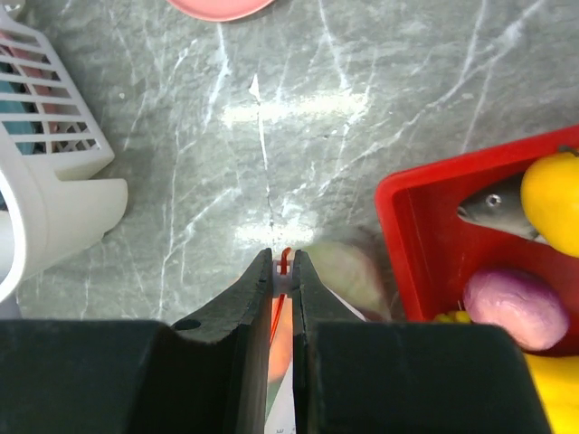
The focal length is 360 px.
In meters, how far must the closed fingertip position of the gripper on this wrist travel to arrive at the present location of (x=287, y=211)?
0.24

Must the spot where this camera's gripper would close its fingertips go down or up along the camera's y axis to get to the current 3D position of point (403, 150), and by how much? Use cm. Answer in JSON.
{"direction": "up", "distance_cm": 8.0}

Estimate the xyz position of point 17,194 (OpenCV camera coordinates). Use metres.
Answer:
(-0.238, -0.017, 0.300)

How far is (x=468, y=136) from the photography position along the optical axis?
0.31 m

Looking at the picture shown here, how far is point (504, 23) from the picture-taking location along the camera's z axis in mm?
284

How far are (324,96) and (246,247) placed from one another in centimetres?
19.3

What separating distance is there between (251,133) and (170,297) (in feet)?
0.84

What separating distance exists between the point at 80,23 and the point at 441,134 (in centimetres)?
42.8

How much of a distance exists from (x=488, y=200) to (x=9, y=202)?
15.56 inches

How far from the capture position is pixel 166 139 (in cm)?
42.1

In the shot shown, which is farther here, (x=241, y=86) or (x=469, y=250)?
(x=241, y=86)

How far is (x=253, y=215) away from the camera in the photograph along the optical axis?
1.339 ft

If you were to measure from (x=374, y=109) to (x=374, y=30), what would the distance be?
0.227ft

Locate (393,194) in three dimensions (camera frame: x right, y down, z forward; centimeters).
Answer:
(7.4, -1.6, 27.1)

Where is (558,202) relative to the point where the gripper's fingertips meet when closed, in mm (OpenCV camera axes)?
(168, -26, 69)

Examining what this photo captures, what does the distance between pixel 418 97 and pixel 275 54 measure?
145mm

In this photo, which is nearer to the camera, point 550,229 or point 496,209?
point 550,229

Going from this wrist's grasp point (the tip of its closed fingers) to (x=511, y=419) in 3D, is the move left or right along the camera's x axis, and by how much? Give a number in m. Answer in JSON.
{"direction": "right", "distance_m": 0.023}

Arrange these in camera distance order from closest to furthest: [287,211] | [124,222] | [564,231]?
[564,231]
[287,211]
[124,222]

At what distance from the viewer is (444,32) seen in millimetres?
300

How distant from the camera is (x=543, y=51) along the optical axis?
281 millimetres

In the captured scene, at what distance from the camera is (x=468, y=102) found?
1.008 ft

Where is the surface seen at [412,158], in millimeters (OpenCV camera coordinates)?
(109, -53, 335)

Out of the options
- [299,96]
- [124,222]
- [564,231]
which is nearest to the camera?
[564,231]

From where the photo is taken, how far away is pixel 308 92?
1.153 feet

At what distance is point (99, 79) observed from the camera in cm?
43.0

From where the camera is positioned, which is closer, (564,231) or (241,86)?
(564,231)
